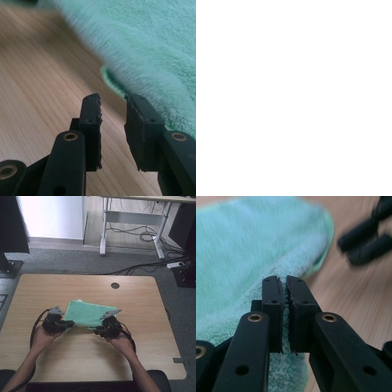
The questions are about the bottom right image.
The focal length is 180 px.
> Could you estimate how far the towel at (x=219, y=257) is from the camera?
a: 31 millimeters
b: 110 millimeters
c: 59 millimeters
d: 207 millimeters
d: 207 millimeters
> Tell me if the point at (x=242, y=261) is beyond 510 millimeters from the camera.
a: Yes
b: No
b: No
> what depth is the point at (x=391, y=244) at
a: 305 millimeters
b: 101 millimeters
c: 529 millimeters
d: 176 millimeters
d: 176 millimeters
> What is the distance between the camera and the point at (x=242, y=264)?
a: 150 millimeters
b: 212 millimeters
b: 212 millimeters
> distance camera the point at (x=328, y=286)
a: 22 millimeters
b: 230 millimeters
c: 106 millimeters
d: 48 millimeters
b: 230 millimeters
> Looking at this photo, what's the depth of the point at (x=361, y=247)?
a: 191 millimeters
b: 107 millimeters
a: 191 millimeters
